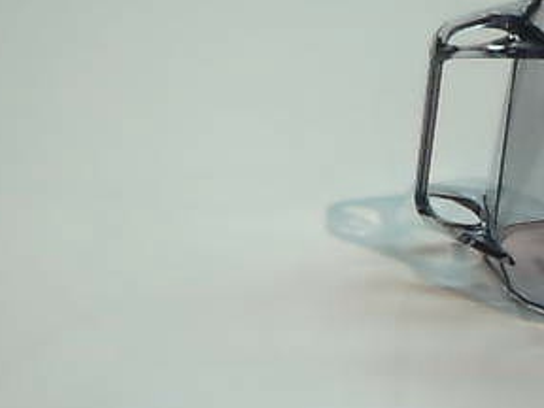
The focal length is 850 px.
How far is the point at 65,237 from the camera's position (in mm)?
337

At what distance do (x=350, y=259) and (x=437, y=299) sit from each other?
36 mm

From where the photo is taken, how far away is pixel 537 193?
0.970ft

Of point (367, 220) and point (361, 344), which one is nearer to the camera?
point (361, 344)

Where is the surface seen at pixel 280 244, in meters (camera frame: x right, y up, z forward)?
(0.003, -0.016, 0.342)

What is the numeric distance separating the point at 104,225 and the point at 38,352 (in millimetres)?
69

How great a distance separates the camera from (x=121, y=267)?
325mm

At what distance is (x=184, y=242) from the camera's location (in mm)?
339

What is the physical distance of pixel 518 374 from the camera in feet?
0.977

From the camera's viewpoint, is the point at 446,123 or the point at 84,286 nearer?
the point at 84,286

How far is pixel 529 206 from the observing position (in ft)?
0.988

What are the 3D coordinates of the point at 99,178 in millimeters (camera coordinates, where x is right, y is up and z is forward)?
(-75, 11, 368)

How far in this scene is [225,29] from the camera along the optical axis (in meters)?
0.493

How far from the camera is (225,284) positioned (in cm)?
32.2

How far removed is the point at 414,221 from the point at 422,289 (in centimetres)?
4.2

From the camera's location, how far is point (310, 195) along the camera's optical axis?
36.9cm

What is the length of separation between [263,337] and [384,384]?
0.144 ft

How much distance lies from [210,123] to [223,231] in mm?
81

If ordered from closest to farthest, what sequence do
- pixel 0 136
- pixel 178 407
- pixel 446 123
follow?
pixel 178 407 → pixel 0 136 → pixel 446 123

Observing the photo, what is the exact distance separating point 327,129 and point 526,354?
0.152 m

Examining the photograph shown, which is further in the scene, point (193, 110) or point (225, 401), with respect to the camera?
point (193, 110)

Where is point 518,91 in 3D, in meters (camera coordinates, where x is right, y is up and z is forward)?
(0.081, 0.037, 0.286)

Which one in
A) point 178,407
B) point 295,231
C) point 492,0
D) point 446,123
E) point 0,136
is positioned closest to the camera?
point 178,407
